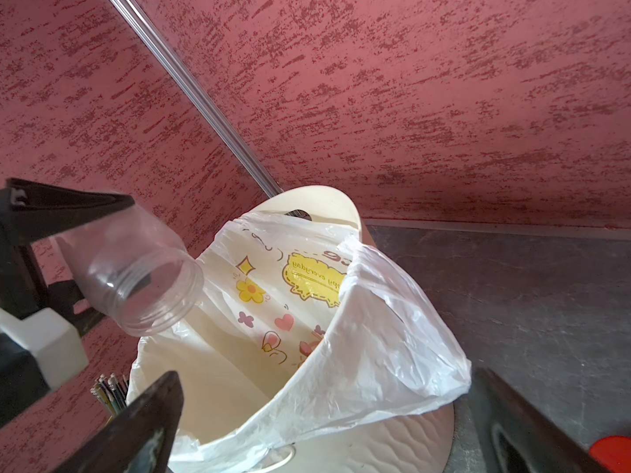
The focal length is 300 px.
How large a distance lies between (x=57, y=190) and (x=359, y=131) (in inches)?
18.10

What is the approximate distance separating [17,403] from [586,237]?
611 mm

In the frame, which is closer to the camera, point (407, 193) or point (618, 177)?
point (618, 177)

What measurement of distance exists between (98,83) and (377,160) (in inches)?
24.37

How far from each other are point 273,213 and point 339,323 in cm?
22.6

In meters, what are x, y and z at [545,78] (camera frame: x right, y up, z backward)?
(0.270, 0.173, -0.331)

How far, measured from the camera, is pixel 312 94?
552mm

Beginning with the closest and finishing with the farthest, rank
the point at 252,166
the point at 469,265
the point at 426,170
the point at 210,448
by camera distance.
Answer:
the point at 210,448, the point at 469,265, the point at 426,170, the point at 252,166

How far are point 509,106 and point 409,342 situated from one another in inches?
13.39

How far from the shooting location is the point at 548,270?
0.42m

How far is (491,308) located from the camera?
0.44 metres

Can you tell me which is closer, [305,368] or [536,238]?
[305,368]

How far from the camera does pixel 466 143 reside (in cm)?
44.9

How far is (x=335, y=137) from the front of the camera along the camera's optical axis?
60.7 cm

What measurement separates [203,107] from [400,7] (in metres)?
0.57

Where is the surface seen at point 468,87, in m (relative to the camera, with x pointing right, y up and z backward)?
(0.208, 0.189, -0.386)

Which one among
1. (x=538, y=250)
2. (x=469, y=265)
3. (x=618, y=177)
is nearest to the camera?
(x=618, y=177)

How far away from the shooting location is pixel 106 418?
70.8 centimetres

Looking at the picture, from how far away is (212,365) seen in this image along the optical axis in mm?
348

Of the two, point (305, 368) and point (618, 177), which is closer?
point (305, 368)

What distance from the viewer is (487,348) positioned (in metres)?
0.41

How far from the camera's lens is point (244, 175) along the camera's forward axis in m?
0.88

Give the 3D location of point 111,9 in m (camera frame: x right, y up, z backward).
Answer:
(-0.448, 0.467, -0.638)
